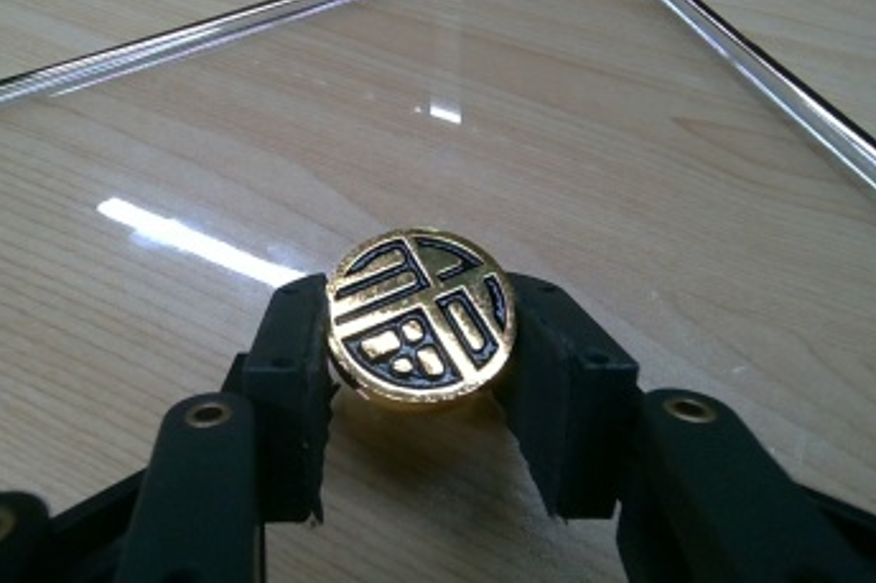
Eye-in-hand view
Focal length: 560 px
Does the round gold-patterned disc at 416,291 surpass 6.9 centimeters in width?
no
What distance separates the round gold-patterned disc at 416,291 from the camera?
8.8 centimeters
